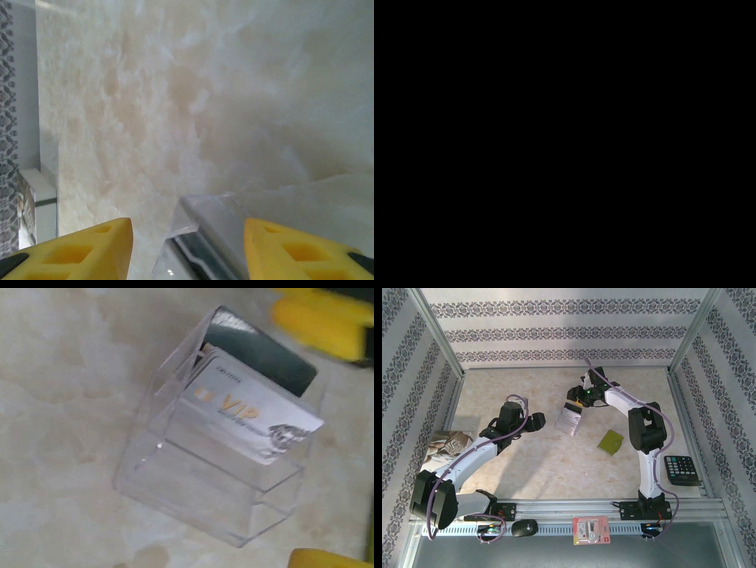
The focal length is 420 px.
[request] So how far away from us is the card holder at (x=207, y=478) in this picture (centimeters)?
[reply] Approximately 30.2cm.
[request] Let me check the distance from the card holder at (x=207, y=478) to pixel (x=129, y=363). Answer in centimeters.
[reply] Approximately 10.0cm.
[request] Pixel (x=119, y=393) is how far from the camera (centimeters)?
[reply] Approximately 28.4cm.
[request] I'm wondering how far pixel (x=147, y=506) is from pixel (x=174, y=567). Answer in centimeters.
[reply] Approximately 4.2cm.
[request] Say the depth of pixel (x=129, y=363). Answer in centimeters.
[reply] Approximately 29.7cm.
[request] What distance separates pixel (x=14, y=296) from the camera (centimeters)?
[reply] Approximately 26.1cm.
